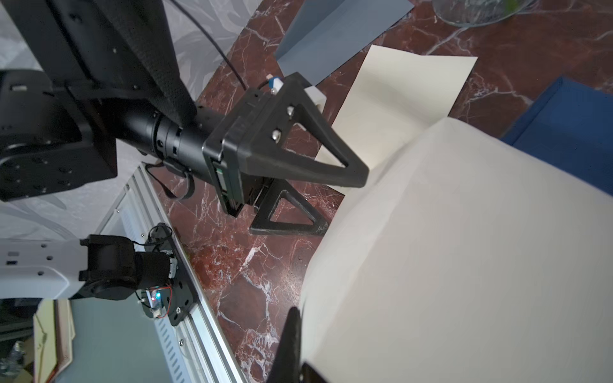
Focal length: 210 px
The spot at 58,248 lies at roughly 28.4 centimeters from the camera.
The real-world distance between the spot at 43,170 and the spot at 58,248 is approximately 22.1 centimeters.
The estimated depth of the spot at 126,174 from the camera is 59.8 centimeters.
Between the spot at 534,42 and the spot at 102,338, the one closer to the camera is the spot at 534,42.
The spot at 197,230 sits 43.7 centimeters from the camera.
